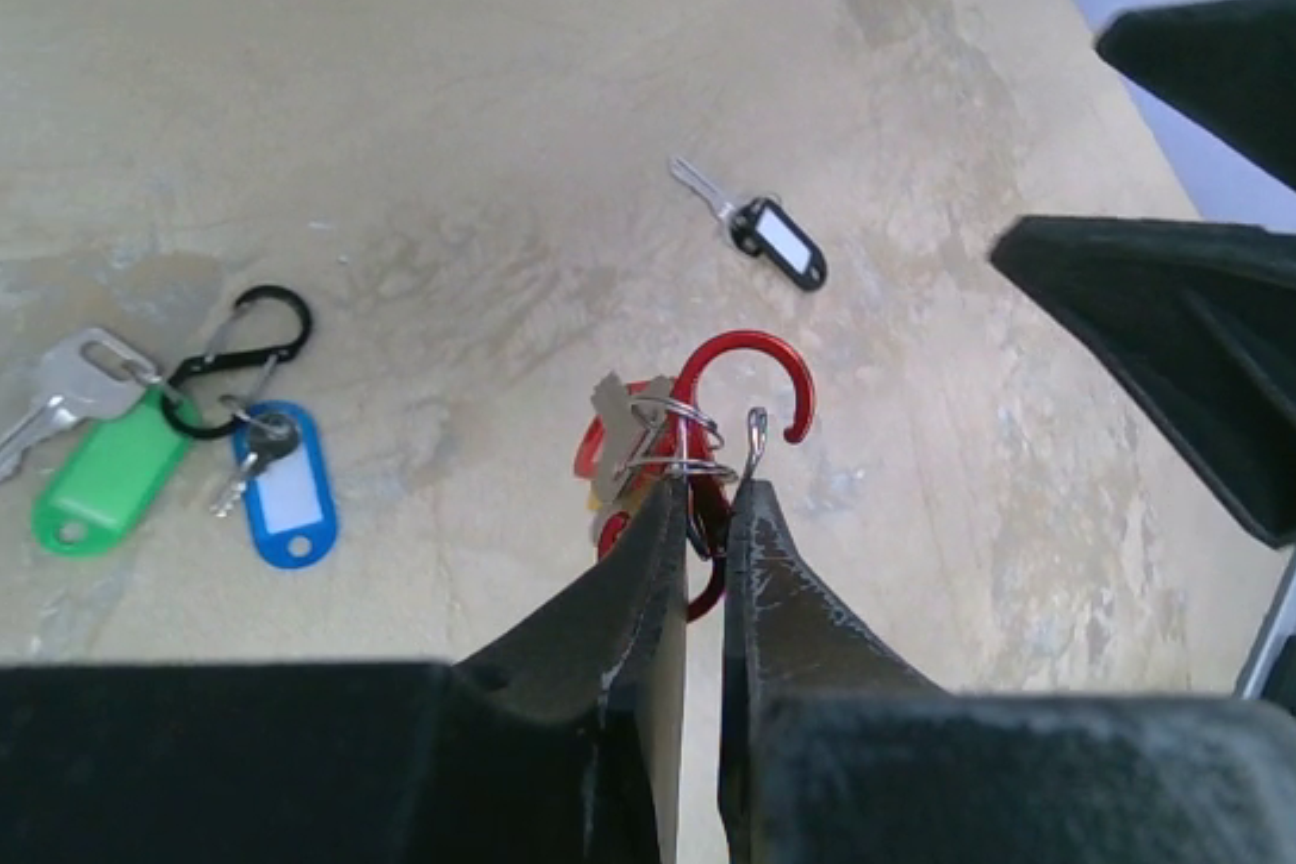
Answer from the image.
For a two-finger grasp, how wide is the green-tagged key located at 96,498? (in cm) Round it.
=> 2 cm.
